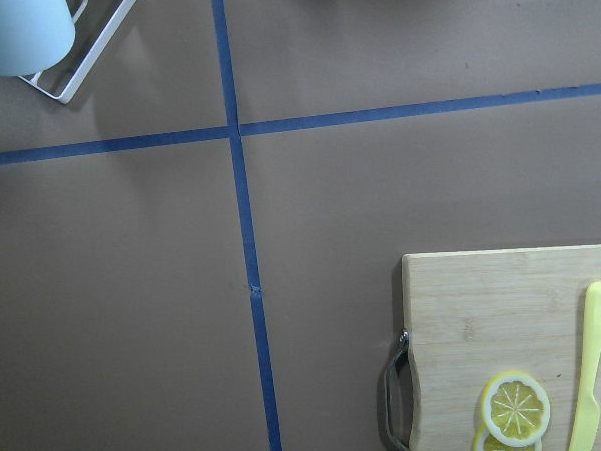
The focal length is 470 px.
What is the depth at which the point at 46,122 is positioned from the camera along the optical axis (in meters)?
0.382

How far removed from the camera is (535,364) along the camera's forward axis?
380 mm

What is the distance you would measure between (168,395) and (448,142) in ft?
1.039

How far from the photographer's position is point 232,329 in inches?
15.19

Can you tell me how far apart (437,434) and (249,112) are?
30.6 centimetres

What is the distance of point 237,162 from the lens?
0.389 metres

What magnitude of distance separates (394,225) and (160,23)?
0.849ft

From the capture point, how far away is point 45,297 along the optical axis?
1.244 feet

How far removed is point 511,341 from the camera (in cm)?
37.9

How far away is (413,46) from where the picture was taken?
0.399m

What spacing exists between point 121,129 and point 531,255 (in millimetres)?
354

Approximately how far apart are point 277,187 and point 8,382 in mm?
272

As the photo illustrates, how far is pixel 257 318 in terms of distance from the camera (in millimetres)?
387

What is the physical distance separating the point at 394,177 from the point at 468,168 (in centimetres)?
6.4

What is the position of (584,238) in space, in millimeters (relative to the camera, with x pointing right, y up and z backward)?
(245, -11, -402)

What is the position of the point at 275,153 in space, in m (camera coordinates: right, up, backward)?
(-0.021, 0.060, -0.391)

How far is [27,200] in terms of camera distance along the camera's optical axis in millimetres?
380

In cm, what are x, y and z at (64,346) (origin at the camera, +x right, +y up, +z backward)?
(-19.4, -9.9, -37.9)
